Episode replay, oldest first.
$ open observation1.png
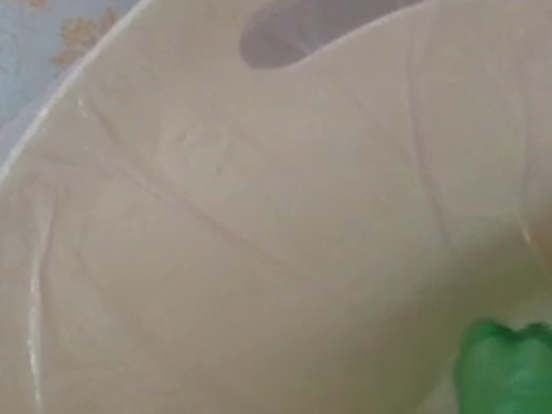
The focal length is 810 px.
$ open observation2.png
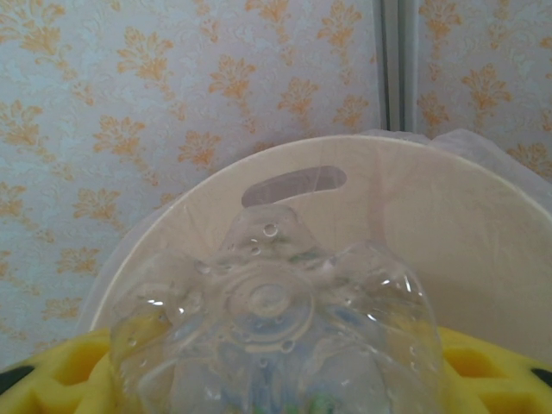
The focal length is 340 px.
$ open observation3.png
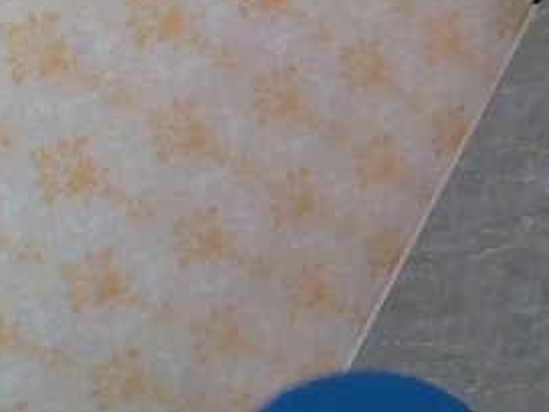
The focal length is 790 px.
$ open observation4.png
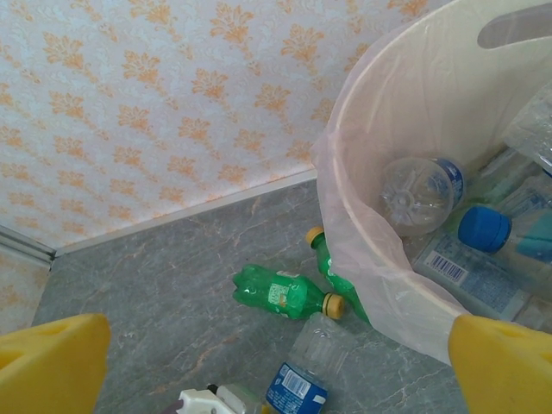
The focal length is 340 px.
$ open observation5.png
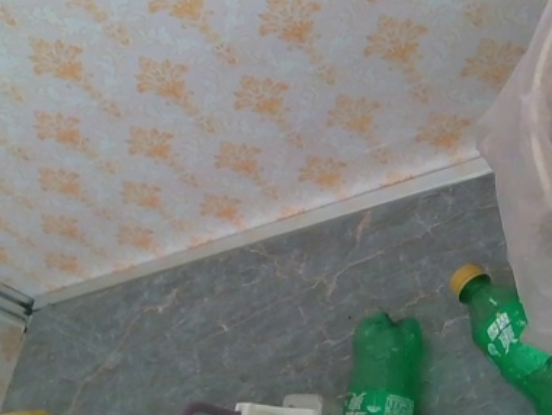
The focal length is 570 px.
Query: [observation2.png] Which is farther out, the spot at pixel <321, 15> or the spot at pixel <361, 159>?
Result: The spot at pixel <321, 15>.
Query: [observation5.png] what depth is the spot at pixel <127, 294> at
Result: 781mm.
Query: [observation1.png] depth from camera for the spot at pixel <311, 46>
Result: 242mm.
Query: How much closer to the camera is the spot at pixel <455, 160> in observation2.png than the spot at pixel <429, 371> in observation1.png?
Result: 192mm.
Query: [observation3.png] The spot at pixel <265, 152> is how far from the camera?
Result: 724mm.
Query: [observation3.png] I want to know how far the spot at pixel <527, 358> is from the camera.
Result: 547mm.
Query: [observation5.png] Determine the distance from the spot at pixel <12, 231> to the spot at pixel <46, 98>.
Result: 276mm.
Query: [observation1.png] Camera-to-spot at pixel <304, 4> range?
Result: 228mm.
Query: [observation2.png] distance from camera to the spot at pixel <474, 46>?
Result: 341mm.
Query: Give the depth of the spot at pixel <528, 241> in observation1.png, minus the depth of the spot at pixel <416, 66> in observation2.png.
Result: -68mm.
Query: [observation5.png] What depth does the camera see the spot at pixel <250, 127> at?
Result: 599mm.
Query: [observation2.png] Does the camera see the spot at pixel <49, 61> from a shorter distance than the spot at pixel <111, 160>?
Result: Yes.
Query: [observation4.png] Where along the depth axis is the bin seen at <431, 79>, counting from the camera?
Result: 292mm.
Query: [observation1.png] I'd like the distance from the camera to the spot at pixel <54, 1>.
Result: 391mm.
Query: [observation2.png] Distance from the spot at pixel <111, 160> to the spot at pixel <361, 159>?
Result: 285mm.
